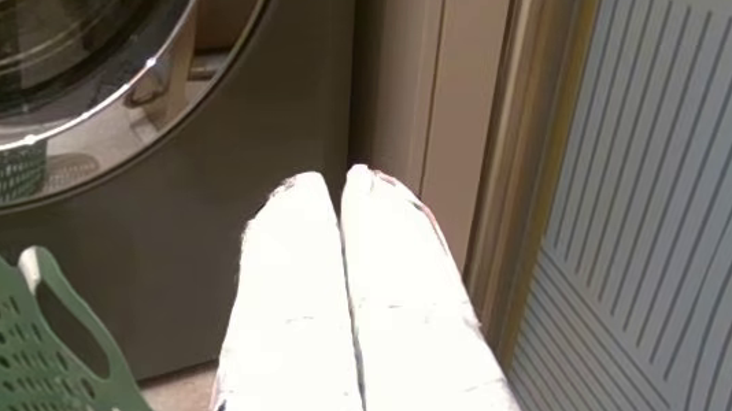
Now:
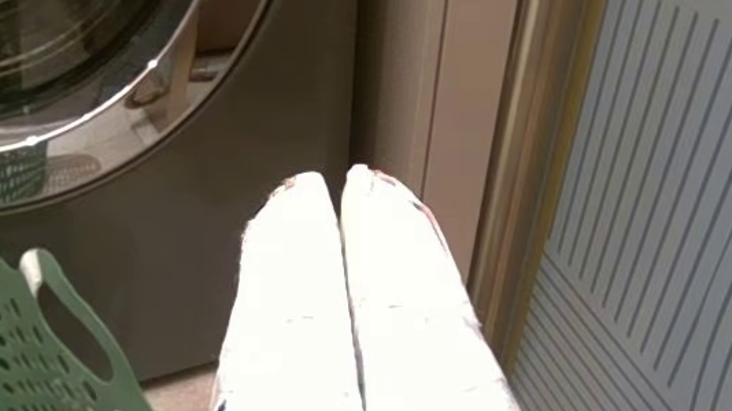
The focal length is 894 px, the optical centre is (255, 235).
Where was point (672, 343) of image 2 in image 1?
[668, 336]
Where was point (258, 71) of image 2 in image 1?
[256, 70]
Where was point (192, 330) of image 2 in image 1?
[192, 330]
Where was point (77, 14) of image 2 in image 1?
[76, 13]
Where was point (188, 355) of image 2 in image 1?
[187, 354]
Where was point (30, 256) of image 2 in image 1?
[29, 255]
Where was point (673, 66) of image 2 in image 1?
[667, 59]
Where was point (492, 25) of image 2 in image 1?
[490, 22]
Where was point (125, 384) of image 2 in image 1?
[123, 382]
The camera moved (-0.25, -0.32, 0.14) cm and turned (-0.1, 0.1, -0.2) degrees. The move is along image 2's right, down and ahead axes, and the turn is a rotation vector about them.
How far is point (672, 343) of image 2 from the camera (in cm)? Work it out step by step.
Same point in image 1: (668, 336)
Lens distortion: small
Corrected for the turn = (668, 336) rotated by (0.1, -0.1, 0.2) degrees = (666, 336)
Shift in y = 336 - 343 = -7 px, too small to triangulate
Depth by eye ~ 41.1 cm
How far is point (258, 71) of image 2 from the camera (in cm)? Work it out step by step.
Same point in image 1: (256, 70)
Lens distortion: small
Corrected for the turn = (256, 70) rotated by (0.1, -0.1, 0.2) degrees = (255, 68)
Shift in x = 255 - 258 = -3 px, too small to triangulate
Depth by eye ~ 77.1 cm
